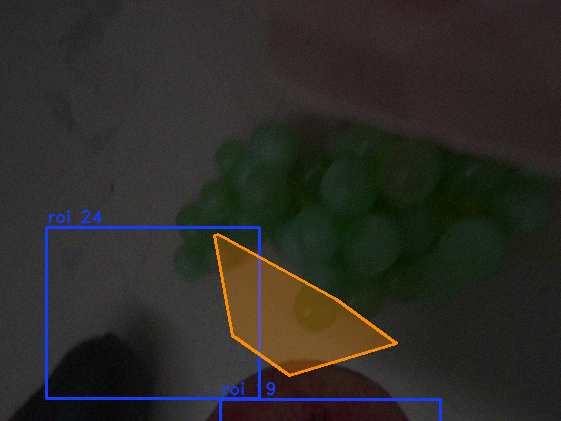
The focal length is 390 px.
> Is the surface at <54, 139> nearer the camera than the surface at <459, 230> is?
no
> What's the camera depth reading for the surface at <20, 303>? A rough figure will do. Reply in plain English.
The camera is 265 millimeters from the surface at <20, 303>.
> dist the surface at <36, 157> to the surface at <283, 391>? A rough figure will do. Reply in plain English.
Just about 264 millimeters.
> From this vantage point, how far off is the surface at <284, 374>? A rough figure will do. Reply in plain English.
89 millimeters.
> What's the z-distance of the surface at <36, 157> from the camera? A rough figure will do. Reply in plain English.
279 millimeters.
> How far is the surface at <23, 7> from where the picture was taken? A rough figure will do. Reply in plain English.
That's 307 millimeters.
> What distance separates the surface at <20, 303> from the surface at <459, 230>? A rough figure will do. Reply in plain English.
Close to 273 millimeters.
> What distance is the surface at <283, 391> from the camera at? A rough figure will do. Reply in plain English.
That's 85 millimeters.
